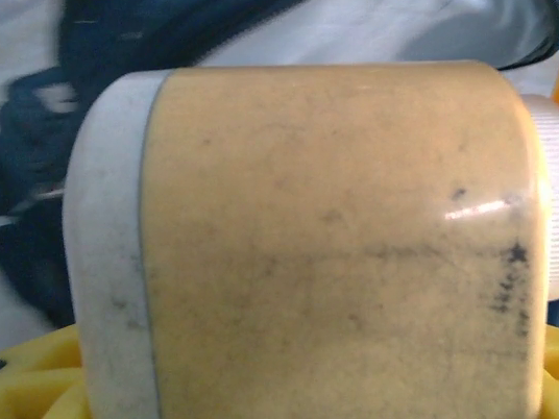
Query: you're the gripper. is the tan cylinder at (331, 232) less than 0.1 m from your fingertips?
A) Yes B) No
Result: A
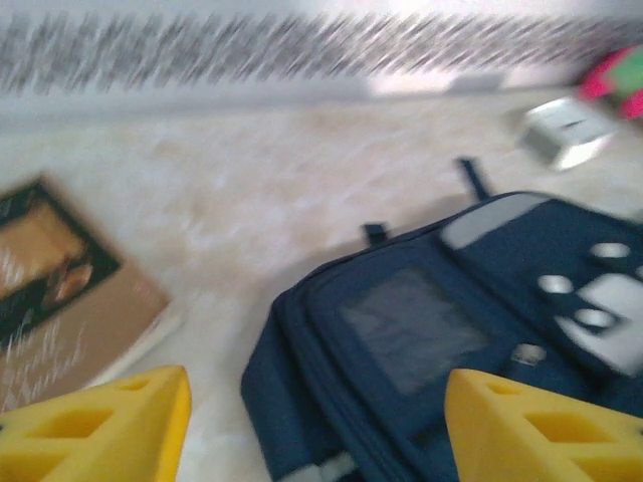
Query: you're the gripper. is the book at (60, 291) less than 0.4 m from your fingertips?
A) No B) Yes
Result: B
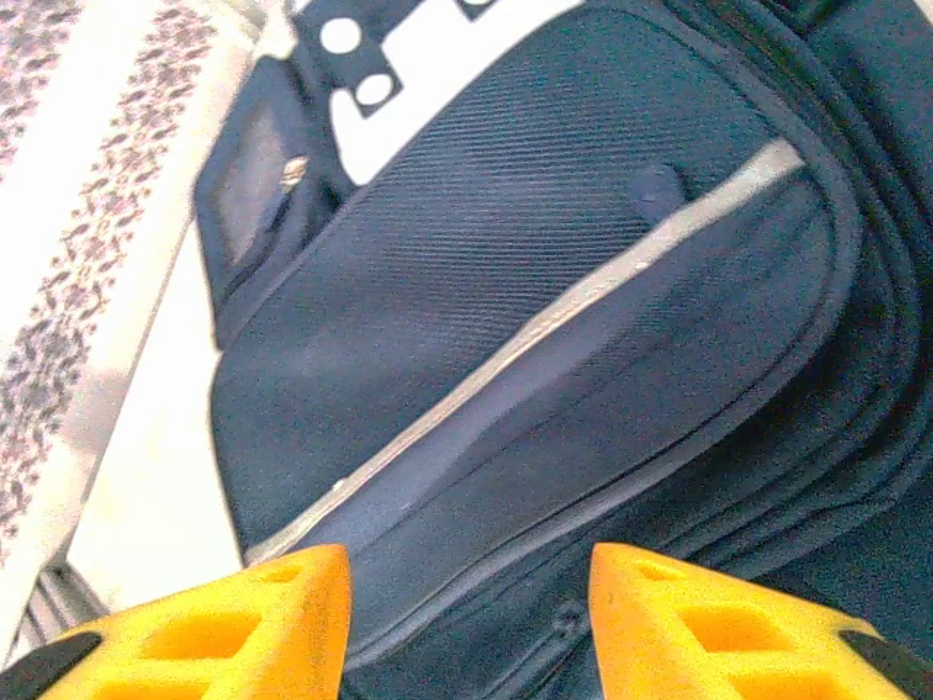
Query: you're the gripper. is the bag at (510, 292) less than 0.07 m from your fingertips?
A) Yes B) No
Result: B
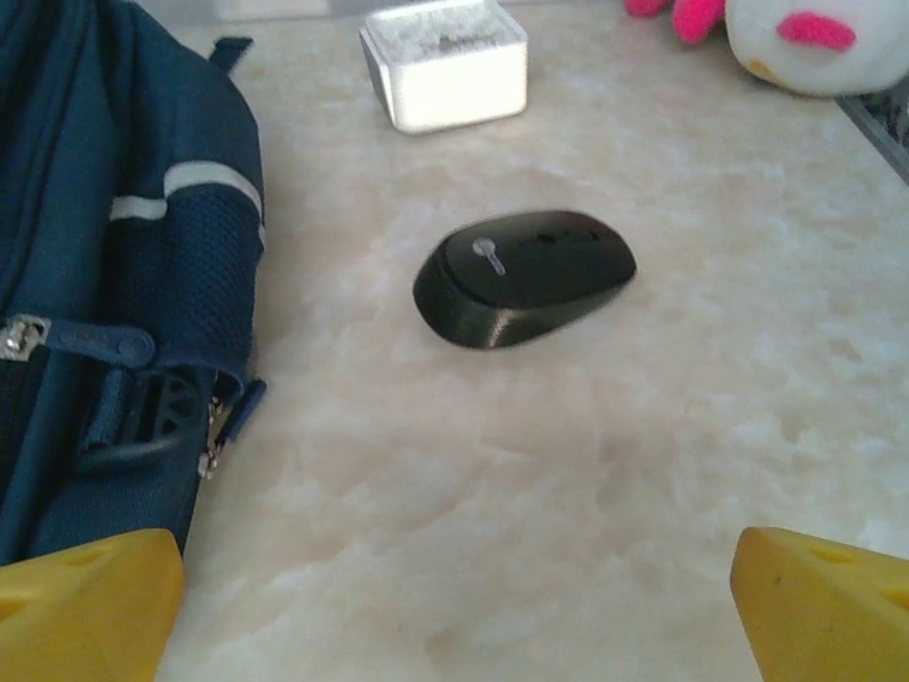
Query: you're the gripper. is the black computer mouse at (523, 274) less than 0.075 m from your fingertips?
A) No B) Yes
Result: A
